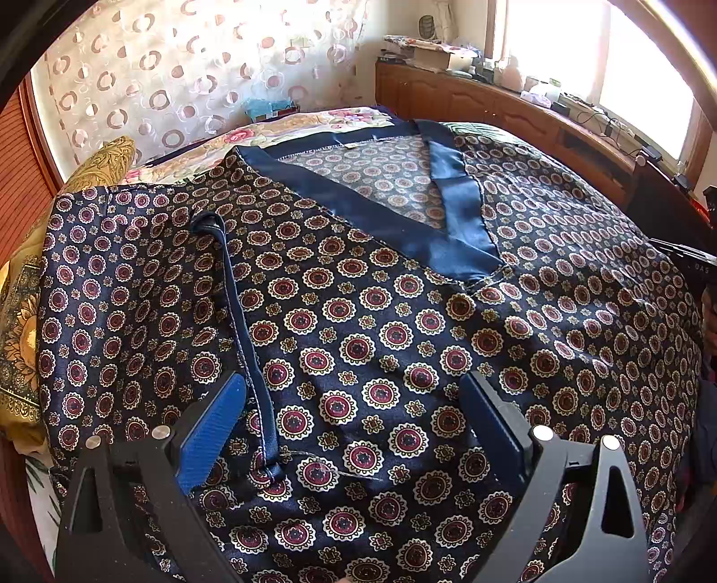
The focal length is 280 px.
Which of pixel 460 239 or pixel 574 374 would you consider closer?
pixel 574 374

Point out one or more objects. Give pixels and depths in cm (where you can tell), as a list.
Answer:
- gold cushion (27, 314)
- narrow navy strap (242, 323): 12.6 cm

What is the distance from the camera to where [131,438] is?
0.088m

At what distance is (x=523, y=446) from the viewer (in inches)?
2.28

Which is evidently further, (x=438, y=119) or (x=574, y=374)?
(x=438, y=119)

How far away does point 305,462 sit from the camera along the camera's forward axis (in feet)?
0.302

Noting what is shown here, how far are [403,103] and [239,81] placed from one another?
112.1cm

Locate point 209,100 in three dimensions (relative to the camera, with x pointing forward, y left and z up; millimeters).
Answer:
(1255, 913, 1302)

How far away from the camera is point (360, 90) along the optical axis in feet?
5.415

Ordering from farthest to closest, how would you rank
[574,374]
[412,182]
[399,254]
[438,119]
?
1. [438,119]
2. [412,182]
3. [399,254]
4. [574,374]

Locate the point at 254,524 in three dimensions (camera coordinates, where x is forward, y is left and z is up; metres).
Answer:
(0.075, 0.037, -0.084)

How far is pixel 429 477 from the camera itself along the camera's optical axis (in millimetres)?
87

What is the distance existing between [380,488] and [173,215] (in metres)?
0.232

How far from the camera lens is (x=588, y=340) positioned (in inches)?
4.63

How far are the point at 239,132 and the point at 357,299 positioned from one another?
128.1 centimetres

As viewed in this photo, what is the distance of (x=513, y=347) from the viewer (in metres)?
0.117

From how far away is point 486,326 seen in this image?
4.92 inches

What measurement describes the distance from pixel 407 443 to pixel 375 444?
0.040 ft
